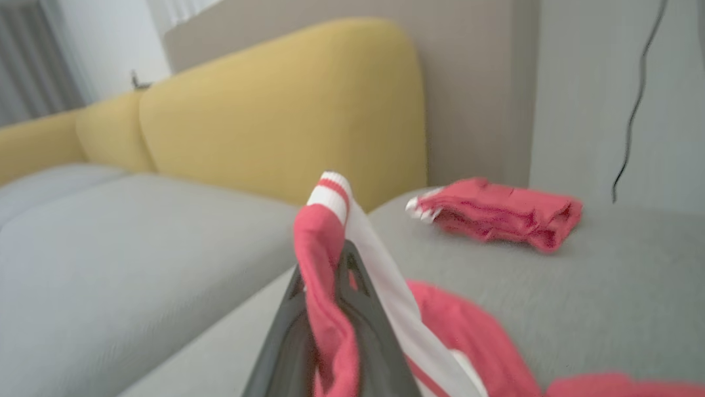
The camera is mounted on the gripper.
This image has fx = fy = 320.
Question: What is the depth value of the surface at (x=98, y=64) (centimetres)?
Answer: Roughly 210.3 centimetres.

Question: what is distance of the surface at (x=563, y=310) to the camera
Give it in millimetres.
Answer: Roughly 270 millimetres.

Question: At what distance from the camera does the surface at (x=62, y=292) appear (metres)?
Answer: Roughly 0.445 metres.

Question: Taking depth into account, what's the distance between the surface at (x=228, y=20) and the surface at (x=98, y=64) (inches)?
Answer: Roughly 64.7 inches.

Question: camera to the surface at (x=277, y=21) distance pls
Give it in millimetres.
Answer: Roughly 1015 millimetres.

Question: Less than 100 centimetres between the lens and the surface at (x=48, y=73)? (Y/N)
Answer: N.

